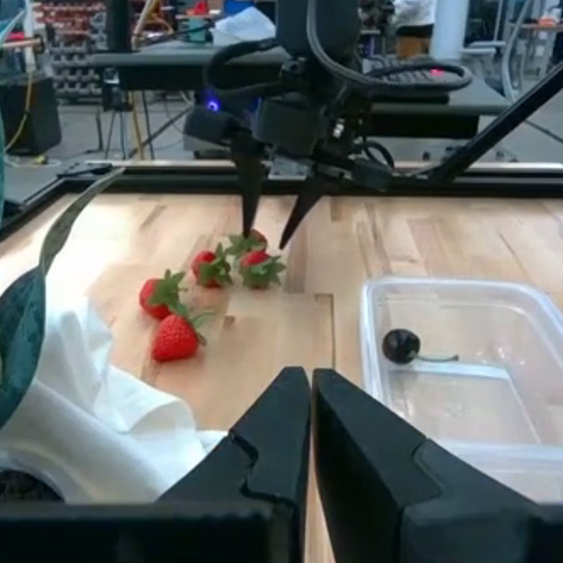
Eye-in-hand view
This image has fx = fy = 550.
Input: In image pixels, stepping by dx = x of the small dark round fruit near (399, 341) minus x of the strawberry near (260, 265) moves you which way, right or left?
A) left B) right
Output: B) right
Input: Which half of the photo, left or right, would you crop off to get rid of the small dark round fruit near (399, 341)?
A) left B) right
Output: B) right
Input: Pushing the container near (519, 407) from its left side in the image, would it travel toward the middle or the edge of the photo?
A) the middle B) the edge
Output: B) the edge
